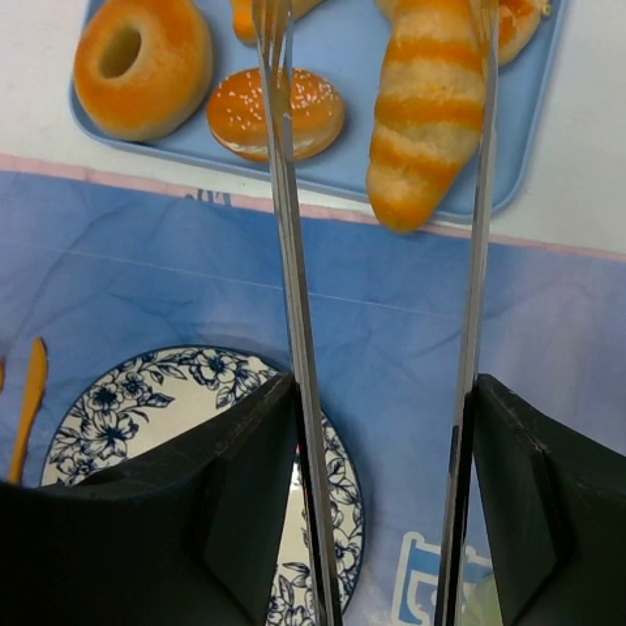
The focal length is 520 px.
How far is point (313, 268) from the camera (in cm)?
32.8
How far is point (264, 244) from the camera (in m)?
0.333
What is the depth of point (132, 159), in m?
0.350
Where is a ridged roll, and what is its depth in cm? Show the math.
Position in the image: (427, 118)
Edge pixels: (376, 107), (481, 122)
Size in pixels = sqrt((481 - 376)^2 + (122 - 107)^2) = 106 px
Actual size: about 5.6 cm
Depth = focal length * actual size / size in pixels = 520 * 5.6 / 106 = 27.5 cm
